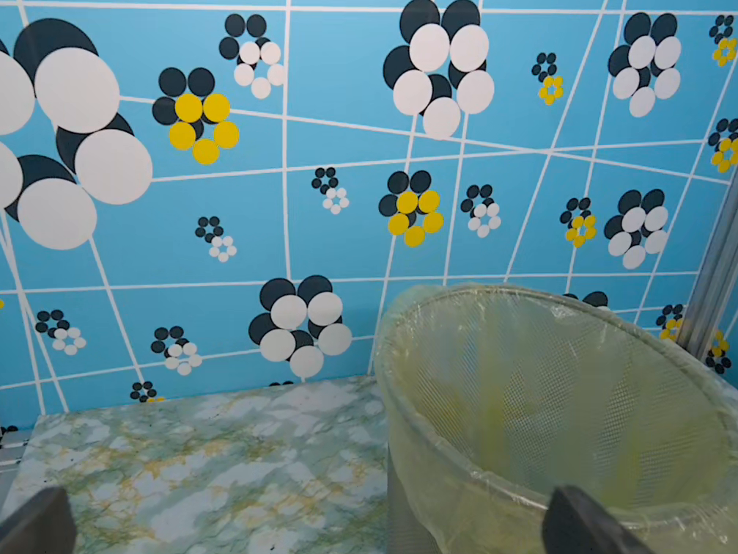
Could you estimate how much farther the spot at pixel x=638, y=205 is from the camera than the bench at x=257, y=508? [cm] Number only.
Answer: 25.0
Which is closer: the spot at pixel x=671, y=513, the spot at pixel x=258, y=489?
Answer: spot at pixel x=671, y=513
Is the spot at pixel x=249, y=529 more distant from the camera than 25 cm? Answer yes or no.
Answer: Yes
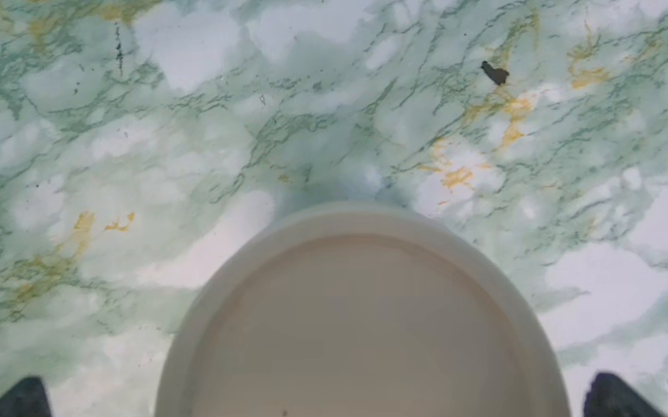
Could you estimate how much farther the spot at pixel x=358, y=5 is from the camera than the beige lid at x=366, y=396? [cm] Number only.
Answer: 12.5
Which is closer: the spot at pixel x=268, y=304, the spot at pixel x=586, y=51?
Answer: spot at pixel x=268, y=304
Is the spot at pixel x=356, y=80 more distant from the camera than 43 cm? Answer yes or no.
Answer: No
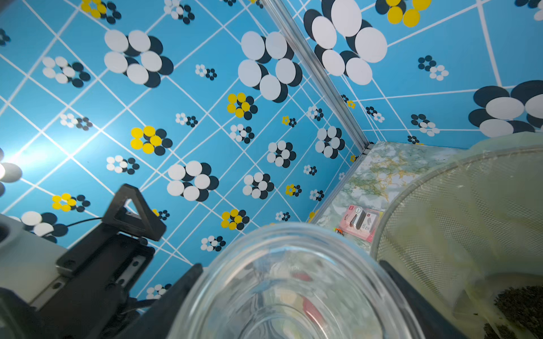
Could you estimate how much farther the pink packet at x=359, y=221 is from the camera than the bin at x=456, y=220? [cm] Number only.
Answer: 30.9
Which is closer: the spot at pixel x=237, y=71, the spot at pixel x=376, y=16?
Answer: spot at pixel x=376, y=16
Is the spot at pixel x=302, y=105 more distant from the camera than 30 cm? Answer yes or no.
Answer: Yes
